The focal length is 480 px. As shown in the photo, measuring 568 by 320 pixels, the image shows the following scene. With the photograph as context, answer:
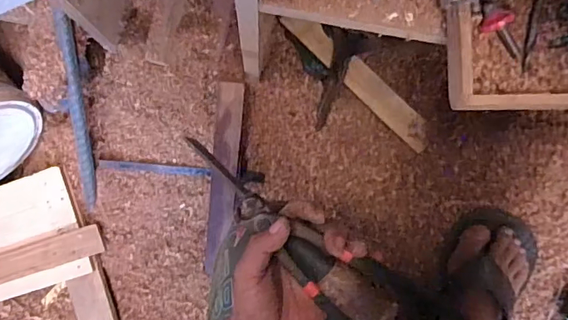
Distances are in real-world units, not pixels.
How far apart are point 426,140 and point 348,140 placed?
4.15 inches

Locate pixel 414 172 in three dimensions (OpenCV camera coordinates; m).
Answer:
(0.174, 0.017, 0.687)

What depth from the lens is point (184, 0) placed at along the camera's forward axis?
0.613 m

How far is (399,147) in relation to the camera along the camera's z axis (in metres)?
0.693

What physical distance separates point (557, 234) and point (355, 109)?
0.994 feet

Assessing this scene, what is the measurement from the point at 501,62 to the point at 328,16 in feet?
0.406

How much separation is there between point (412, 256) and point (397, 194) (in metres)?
0.087

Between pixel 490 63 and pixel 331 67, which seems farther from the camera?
pixel 331 67

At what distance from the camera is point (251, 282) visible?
39.2 centimetres

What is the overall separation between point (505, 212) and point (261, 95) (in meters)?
0.339

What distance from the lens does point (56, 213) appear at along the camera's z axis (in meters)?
0.685

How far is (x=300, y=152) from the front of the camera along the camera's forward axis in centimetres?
70.2

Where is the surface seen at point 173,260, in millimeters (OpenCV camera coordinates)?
(-166, 150, 705)

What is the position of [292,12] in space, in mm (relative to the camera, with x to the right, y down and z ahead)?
(6, -112, 367)

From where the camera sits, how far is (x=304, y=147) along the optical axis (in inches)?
27.63

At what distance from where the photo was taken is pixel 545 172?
1.937ft

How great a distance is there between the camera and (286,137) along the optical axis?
2.261 ft

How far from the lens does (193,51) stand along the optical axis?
611 millimetres

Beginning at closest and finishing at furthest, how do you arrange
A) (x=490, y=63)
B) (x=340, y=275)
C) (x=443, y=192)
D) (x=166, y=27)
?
(x=490, y=63), (x=340, y=275), (x=166, y=27), (x=443, y=192)

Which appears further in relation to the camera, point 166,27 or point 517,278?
point 517,278

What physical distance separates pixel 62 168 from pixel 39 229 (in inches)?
3.91

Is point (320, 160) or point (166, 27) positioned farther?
point (320, 160)

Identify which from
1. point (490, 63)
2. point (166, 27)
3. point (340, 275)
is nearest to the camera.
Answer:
point (490, 63)
